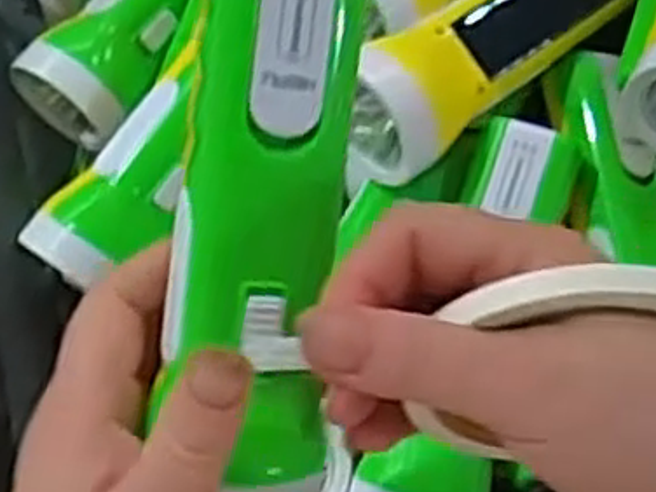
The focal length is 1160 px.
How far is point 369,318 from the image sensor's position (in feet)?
0.914

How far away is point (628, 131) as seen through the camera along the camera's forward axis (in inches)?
18.54

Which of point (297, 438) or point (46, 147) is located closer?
point (297, 438)

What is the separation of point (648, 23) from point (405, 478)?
0.690 ft

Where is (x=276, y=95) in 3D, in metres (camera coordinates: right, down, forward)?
(-0.013, -0.040, 0.310)

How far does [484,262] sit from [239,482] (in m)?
0.097

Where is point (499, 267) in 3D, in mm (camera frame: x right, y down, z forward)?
(44, 6, 291)

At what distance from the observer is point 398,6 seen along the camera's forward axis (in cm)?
47.3

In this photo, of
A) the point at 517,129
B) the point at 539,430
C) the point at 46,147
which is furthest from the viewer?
the point at 46,147

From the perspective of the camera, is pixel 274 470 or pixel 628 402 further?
pixel 274 470

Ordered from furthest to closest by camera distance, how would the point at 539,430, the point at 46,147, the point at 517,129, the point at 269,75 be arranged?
1. the point at 46,147
2. the point at 517,129
3. the point at 269,75
4. the point at 539,430

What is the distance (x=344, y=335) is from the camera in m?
0.280

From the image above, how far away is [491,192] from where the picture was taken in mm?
461

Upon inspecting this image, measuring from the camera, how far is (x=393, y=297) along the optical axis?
0.291 m

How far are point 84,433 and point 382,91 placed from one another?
184mm

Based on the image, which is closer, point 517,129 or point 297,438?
point 297,438

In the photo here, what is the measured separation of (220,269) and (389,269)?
52mm

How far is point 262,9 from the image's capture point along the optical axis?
305 millimetres

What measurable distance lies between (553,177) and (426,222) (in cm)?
18.1

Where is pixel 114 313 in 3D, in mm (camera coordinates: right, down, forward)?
(-59, 19, 336)

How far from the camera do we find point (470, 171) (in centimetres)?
47.3

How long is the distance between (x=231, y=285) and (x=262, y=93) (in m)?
0.052

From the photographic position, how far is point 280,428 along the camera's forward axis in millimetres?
329
